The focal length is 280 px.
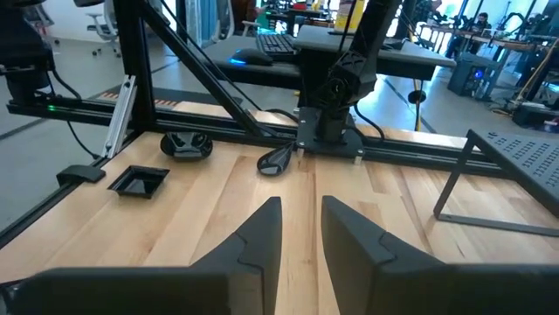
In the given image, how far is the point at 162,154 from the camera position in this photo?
1.597 ft

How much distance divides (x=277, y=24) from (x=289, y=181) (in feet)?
11.250

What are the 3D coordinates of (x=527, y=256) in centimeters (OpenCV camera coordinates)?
(32.0, 12.4, 35.8)

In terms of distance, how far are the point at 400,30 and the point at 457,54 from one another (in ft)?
13.670

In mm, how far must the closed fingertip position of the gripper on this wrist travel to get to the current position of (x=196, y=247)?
249

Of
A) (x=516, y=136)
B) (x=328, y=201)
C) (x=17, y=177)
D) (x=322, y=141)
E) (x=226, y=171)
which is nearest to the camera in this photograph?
(x=328, y=201)

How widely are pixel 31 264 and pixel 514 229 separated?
598 mm

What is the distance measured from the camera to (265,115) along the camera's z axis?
2.238 feet

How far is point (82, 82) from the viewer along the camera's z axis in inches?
123.45

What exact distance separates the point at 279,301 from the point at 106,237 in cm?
20.8

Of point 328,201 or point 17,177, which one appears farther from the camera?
point 17,177

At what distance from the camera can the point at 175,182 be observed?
1.383 feet

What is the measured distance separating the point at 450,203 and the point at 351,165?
16.6cm

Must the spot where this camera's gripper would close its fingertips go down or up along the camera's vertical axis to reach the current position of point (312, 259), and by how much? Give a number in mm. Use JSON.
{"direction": "down", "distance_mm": 96}

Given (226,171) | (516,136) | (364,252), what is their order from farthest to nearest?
1. (226,171)
2. (516,136)
3. (364,252)

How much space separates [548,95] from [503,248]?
4436 mm

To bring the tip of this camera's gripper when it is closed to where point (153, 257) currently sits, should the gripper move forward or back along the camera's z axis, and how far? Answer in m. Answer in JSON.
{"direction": "forward", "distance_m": 0.194}

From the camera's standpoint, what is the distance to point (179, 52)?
0.477 metres

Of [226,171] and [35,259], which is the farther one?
[226,171]

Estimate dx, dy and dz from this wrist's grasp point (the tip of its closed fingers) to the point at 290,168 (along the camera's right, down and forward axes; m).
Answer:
(0.012, -0.002, 0.377)

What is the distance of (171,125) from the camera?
55.2cm

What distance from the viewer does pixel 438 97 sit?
4.034m

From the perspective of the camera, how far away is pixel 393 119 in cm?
288.0

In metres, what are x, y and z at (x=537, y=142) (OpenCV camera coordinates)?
(0.304, -0.020, 0.327)

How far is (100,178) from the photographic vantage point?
40.8 cm

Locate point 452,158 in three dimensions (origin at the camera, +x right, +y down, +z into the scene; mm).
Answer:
(337, 0, 542)

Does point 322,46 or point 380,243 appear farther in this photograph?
point 322,46
